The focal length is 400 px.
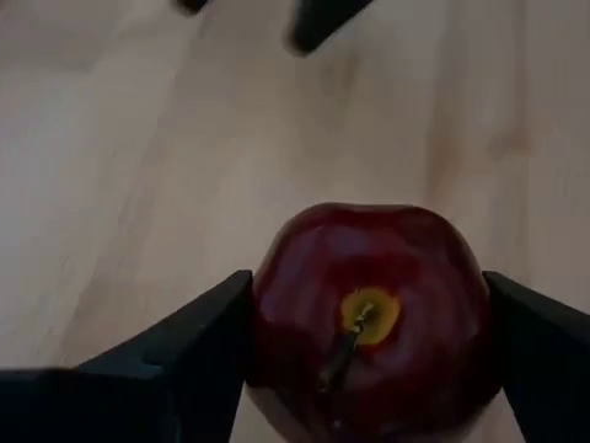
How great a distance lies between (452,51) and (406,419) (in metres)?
0.17

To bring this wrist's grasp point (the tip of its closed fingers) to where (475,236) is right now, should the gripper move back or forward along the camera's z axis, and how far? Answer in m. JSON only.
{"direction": "forward", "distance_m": 0.044}

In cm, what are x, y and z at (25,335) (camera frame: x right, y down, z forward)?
(-9.8, 4.2, 15.5)

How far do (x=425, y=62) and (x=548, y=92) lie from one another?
0.193 feet

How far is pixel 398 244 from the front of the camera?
0.273 ft

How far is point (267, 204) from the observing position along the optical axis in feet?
0.54

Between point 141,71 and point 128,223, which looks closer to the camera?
point 128,223

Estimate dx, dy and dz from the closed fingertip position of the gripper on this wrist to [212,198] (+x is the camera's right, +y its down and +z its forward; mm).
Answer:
(-55, -29, 61)

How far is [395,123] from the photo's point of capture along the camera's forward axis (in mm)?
175

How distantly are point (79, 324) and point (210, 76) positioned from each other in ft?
0.39

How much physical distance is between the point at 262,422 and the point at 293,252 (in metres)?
0.08

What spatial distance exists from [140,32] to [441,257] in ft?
0.64

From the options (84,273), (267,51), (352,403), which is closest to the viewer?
(352,403)

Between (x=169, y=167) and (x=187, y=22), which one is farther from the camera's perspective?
(x=187, y=22)

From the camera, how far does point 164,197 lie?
17.1 centimetres

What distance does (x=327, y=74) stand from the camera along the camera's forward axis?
189mm

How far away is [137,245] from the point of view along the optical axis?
0.16 metres

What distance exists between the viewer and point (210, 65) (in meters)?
0.20

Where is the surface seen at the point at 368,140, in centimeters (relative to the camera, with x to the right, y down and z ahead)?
(3.2, -3.5, 17.3)

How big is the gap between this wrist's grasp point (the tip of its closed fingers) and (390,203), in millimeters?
62

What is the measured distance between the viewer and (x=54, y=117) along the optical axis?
192 millimetres

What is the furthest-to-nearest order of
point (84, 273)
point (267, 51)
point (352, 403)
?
point (267, 51)
point (84, 273)
point (352, 403)

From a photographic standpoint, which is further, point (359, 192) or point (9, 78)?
point (9, 78)

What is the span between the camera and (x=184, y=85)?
0.634ft

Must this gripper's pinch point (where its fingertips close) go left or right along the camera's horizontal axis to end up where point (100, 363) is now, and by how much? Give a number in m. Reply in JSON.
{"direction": "left", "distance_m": 0.052}

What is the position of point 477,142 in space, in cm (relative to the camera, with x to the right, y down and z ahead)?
(8.0, -3.5, 16.7)
